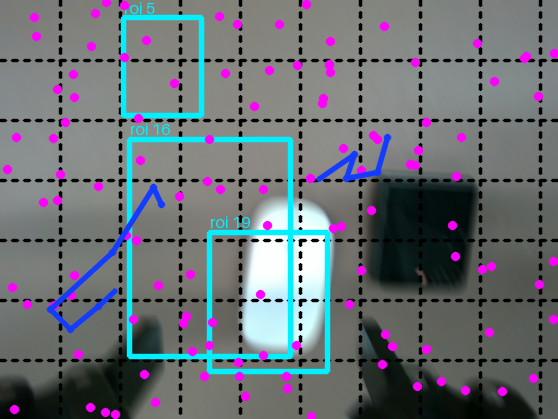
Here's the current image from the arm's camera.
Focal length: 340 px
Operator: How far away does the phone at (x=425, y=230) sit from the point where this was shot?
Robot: 24.7 cm.
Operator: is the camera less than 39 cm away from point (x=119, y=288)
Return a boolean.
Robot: True
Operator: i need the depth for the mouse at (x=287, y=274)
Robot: 23.4 cm.
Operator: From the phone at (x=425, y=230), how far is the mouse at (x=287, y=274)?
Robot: 10.7 cm.
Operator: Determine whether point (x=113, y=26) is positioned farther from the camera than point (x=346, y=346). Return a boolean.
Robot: False
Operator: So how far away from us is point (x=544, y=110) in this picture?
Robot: 25.7 cm.
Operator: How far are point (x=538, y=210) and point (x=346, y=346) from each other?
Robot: 18.7 cm.
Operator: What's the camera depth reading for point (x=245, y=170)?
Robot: 24.7 cm.
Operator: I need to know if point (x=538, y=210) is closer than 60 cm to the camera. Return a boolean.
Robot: True
